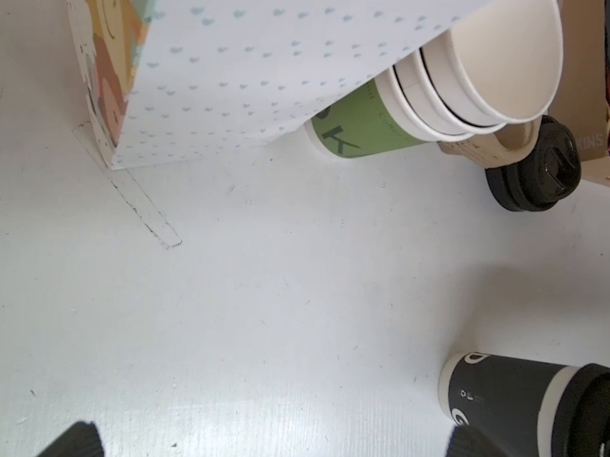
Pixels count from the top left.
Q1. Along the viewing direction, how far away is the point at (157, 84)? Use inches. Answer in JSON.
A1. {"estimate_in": 4.7}

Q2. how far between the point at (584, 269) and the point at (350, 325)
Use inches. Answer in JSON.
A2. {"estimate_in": 13.8}

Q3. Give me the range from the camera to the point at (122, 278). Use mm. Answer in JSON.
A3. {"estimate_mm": 224}

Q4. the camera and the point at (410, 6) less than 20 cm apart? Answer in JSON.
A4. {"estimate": true}

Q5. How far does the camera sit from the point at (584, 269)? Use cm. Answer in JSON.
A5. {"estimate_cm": 48.1}

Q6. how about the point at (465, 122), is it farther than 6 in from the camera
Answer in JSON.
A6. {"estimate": true}

